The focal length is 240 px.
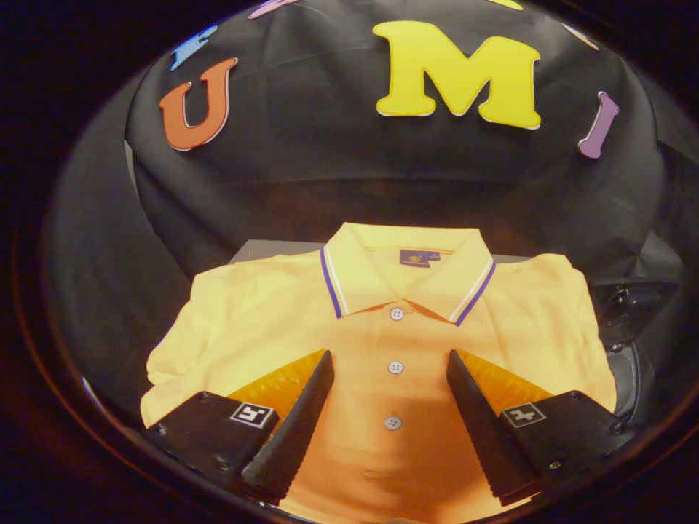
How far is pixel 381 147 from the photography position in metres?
0.437

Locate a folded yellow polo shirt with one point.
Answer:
[388, 327]

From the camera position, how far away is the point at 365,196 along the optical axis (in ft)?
1.740

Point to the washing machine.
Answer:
[632, 327]

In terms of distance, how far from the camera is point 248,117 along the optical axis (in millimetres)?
397

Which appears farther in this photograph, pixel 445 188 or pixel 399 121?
pixel 445 188

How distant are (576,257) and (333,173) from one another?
0.802 meters

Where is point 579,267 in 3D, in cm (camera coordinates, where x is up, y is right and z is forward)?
(-1.9, 77.0, 50.3)

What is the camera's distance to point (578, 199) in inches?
15.47

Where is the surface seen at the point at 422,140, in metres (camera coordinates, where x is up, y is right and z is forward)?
(0.292, 0.139, 0.410)

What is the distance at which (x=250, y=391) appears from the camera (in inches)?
3.71

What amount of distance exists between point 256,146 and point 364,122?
0.255m

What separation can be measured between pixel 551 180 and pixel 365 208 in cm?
49.6

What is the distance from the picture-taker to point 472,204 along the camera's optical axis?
1.618 ft

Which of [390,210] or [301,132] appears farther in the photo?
[390,210]

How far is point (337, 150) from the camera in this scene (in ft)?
1.489

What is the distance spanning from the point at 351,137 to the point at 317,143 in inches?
2.93

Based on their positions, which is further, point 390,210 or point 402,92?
point 390,210

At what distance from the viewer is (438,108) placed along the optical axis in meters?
0.346
